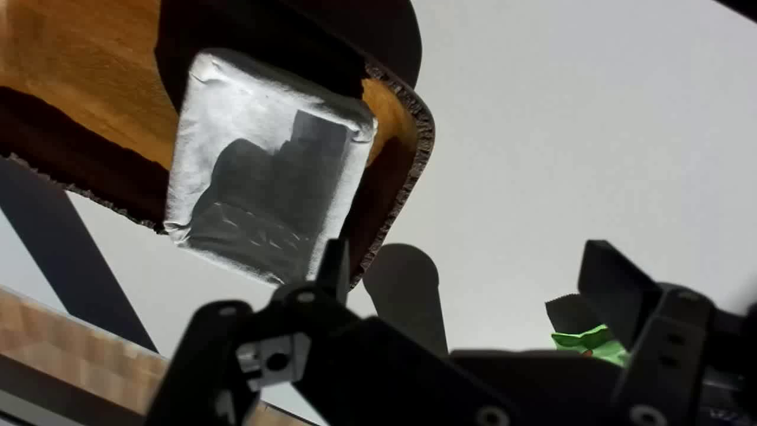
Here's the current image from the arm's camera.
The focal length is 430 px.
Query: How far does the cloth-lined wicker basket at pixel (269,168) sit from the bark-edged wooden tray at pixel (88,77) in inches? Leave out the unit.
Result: 8.0
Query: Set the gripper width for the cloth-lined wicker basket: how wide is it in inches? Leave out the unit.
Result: 5.9
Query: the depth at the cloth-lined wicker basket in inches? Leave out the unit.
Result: 16.9
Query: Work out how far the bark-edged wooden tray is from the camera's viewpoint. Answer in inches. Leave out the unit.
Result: 17.1
